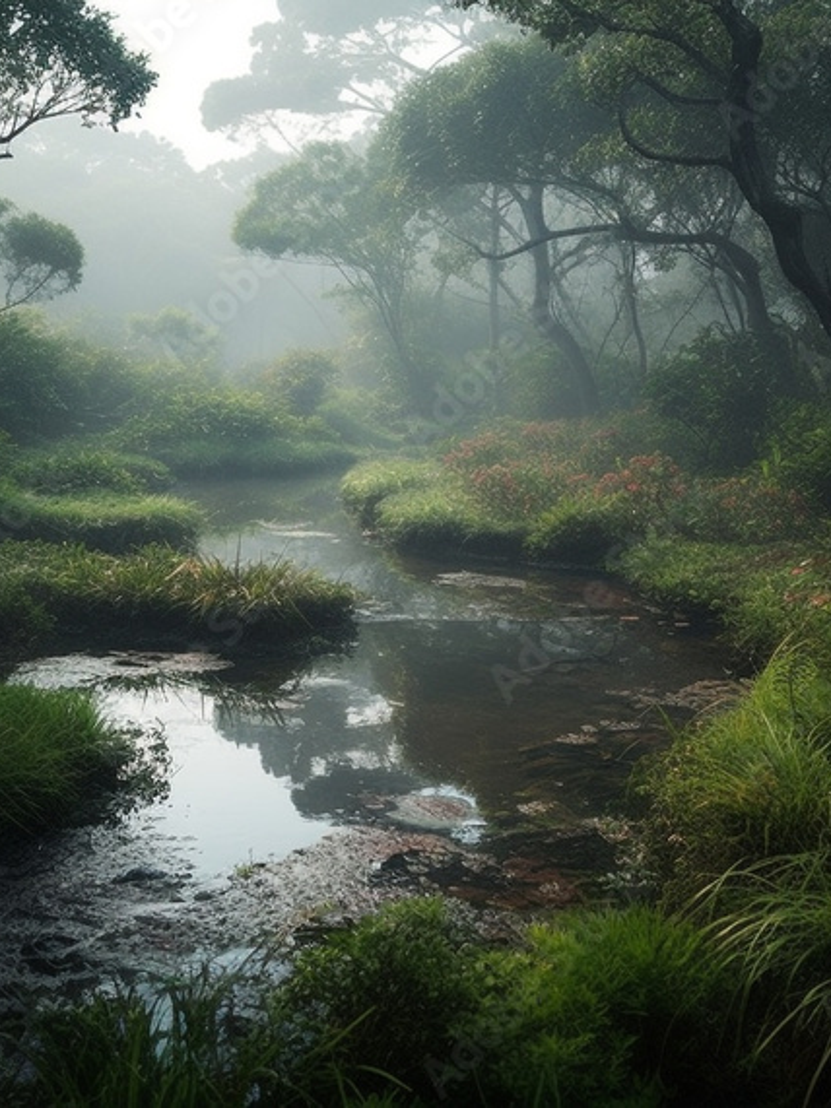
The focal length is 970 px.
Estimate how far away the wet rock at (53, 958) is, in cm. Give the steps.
Edges: (21, 957), (86, 958)
Actual size ≈ 28.5 cm
Size in the image = √((86 − 21)² + (958 − 957)²) = 65 px
Distance = focal length × actual size / size in the image = 970 × 28.5 / 65 = 425.3 cm
